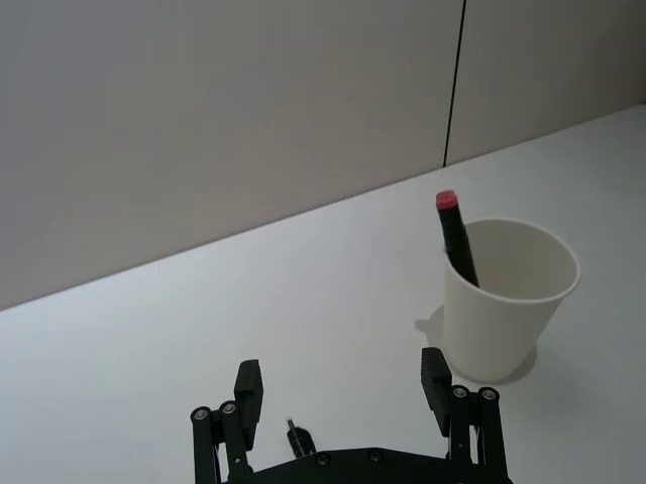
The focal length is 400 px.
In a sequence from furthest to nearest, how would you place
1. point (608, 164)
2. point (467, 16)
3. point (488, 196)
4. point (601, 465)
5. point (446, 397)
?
point (608, 164) > point (488, 196) > point (467, 16) > point (601, 465) > point (446, 397)

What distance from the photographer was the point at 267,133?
1.478 ft

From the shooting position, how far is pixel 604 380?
322mm

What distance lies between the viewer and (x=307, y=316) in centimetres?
38.6

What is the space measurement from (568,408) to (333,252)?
0.870 feet

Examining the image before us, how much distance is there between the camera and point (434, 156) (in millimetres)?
585

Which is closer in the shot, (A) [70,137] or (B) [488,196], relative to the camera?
(A) [70,137]

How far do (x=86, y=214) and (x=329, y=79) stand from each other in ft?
0.982

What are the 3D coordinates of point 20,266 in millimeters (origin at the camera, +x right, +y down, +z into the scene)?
(-318, 32, 412)

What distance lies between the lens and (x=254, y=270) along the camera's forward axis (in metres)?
0.448

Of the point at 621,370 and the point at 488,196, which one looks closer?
the point at 621,370

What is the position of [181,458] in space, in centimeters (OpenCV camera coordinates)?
(-10.5, 16.3, 28.8)

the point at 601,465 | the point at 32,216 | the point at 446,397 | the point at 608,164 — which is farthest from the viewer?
the point at 608,164

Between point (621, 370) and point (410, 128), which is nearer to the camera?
point (621, 370)

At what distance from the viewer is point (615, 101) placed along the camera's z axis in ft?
2.294

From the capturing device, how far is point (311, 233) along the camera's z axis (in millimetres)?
497

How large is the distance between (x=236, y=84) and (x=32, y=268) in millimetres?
292

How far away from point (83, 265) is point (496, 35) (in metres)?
0.577

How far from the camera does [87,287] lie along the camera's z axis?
447 mm

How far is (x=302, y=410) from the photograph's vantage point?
311mm

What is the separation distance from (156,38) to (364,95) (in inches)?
9.22

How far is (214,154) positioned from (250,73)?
0.312ft

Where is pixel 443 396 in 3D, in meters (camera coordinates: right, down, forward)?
(0.049, 0.066, 0.162)
